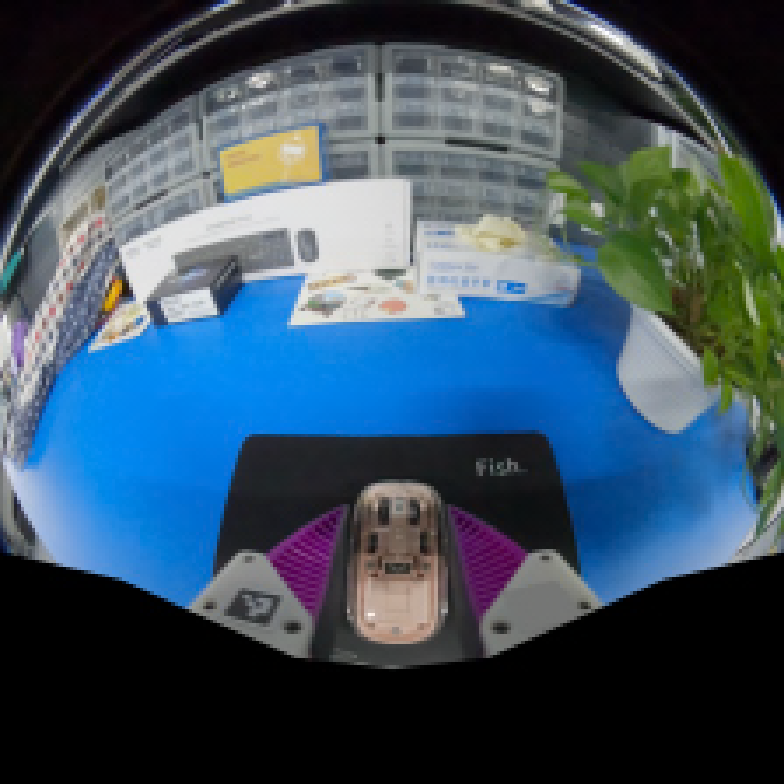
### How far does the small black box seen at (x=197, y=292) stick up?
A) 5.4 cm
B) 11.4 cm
A

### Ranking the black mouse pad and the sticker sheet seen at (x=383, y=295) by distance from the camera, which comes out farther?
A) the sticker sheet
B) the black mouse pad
A

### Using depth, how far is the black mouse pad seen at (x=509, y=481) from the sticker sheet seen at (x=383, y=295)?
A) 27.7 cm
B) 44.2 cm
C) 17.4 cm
A

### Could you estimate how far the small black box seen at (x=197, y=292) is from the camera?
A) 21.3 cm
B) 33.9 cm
B

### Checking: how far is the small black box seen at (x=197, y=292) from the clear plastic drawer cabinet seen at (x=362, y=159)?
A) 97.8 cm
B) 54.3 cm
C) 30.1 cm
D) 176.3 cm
C

